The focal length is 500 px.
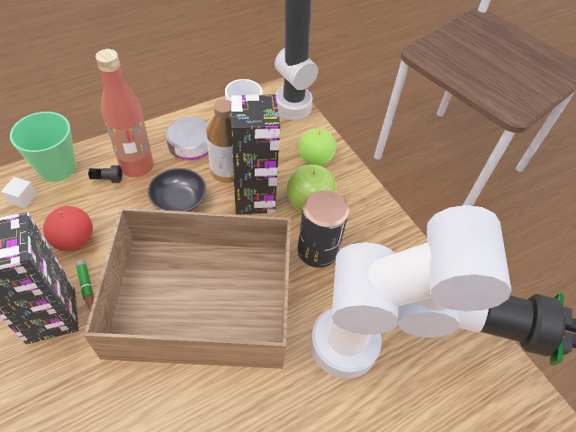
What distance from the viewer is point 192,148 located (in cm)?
88.3

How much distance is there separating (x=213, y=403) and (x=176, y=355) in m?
0.08

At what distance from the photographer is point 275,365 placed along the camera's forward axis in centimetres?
68.4

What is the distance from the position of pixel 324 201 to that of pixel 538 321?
1.023 feet

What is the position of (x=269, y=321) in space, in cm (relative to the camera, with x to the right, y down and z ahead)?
(-2.7, 15.5, 73.0)

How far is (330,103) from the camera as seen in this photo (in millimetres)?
2036

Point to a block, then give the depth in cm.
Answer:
(19,192), 80.7 cm

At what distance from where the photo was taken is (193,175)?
862 millimetres

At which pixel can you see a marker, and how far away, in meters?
[85,283], 0.736 meters

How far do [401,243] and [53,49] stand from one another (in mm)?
1927

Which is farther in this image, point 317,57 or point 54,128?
point 317,57

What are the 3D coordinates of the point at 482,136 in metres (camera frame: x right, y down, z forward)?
(0.770, -0.315, 1.973)

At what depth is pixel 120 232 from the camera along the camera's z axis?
0.73 m

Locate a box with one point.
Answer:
(255,152)

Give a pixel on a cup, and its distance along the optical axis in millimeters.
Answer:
(43, 137), 863 millimeters

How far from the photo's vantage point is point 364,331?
57.7 cm

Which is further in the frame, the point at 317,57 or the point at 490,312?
the point at 317,57

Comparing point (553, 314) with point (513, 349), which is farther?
point (513, 349)

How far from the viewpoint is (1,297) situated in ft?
1.93

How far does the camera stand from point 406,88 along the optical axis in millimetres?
2118

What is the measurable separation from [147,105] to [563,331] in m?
1.73
